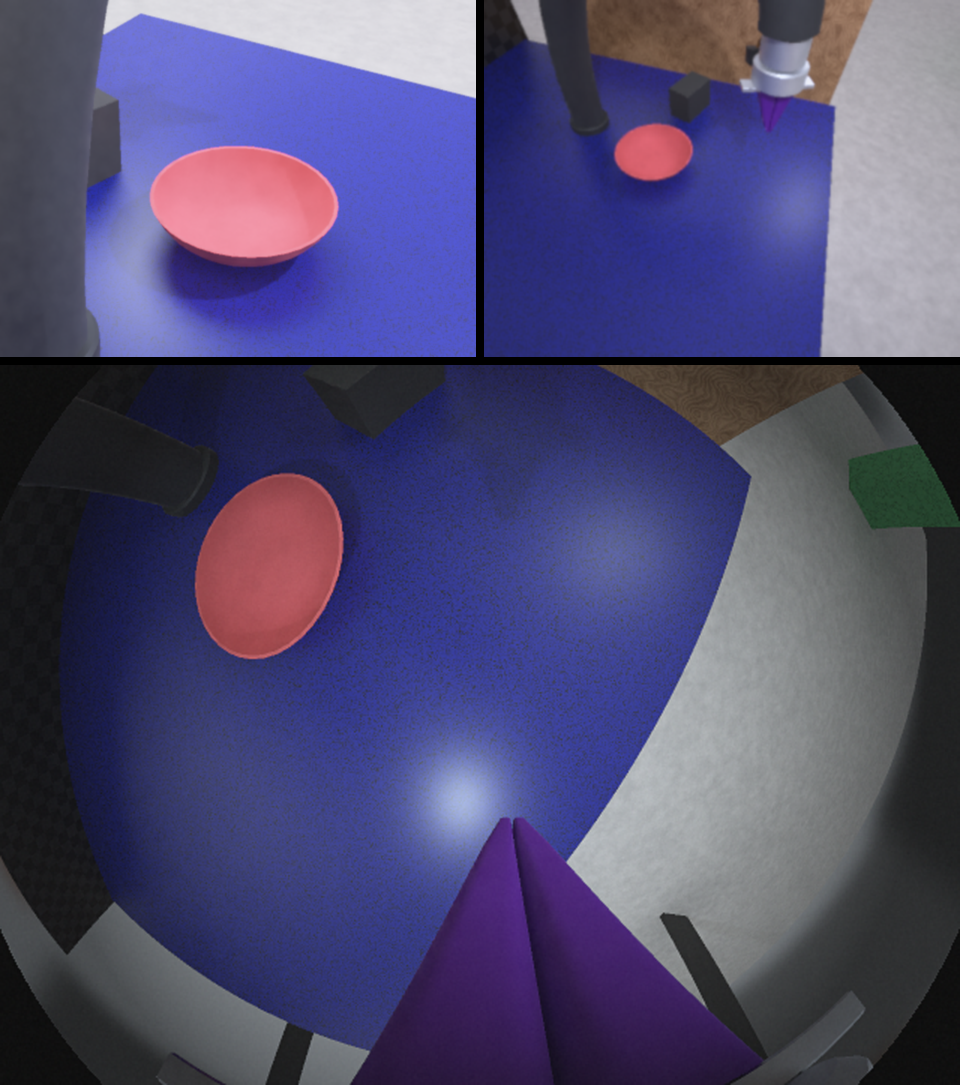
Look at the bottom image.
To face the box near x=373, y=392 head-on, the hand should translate 9.0 cm left and 26.7 cm up.
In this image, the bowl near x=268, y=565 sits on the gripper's left.
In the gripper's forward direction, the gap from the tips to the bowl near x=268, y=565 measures 18.8 cm.
